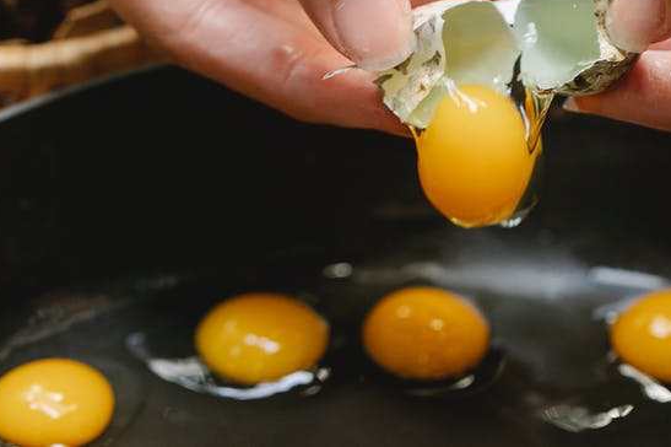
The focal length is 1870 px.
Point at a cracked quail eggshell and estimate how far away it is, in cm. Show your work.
Location: (450, 57)
Edges: (387, 107), (503, 15)
Size in pixels = √((503 - 387)² + (107 - 15)²) = 148 px
True size ≈ 2.5 cm
Depth = focal length × true size / size in pixels = 1870 × 2.5 / 148 = 31.6 cm
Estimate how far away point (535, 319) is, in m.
0.36
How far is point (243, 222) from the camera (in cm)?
37.2
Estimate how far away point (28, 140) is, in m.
0.35
